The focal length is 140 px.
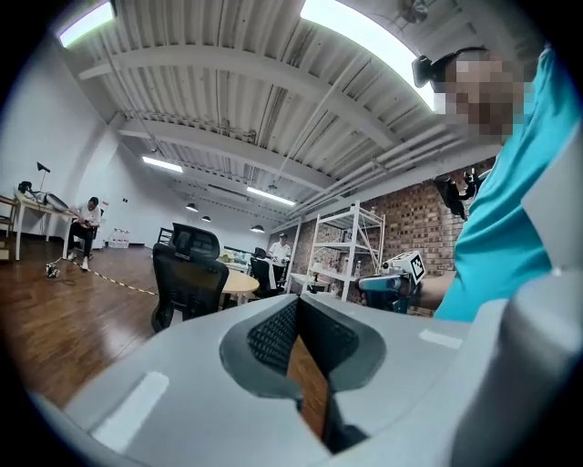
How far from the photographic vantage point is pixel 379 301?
0.793 ft
